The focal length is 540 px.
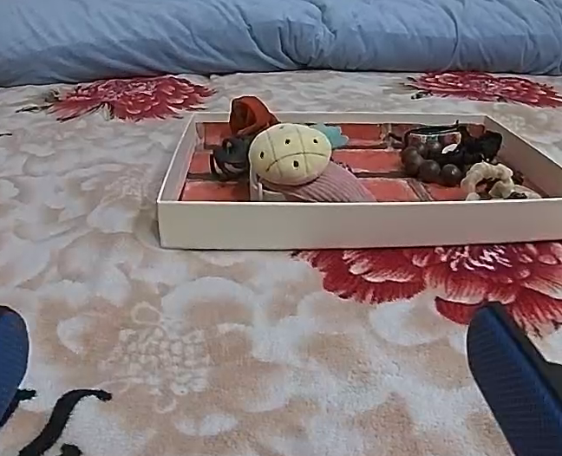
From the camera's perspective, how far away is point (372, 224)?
354mm

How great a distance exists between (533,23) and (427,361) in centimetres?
90.9

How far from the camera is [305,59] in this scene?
0.91 m

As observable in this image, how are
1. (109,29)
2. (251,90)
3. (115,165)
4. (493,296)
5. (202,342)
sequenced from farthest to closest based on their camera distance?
(109,29)
(251,90)
(115,165)
(493,296)
(202,342)

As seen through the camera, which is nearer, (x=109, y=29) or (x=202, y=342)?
(x=202, y=342)

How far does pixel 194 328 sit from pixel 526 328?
185mm

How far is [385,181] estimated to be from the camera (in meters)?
0.47

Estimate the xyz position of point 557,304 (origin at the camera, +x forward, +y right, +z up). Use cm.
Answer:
(30.1, 17.2, -5.2)

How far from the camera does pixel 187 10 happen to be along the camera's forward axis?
0.89 m

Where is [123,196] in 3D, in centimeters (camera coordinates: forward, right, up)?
(42.7, -12.9, 2.5)

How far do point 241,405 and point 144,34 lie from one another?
0.79 metres

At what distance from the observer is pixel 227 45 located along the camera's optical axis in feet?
2.92

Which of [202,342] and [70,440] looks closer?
[70,440]

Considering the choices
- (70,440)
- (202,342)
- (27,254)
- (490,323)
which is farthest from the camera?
(27,254)

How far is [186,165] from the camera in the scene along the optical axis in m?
0.48

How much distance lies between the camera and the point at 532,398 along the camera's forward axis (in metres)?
0.09

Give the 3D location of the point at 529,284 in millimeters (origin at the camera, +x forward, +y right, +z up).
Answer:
(323, 162, -40)

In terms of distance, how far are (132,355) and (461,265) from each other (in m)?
0.22

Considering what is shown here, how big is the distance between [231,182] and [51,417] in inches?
11.11

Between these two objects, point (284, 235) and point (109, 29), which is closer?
point (284, 235)

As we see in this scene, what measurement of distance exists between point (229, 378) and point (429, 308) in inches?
4.93

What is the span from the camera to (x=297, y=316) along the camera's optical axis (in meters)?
0.30

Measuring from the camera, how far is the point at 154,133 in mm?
593
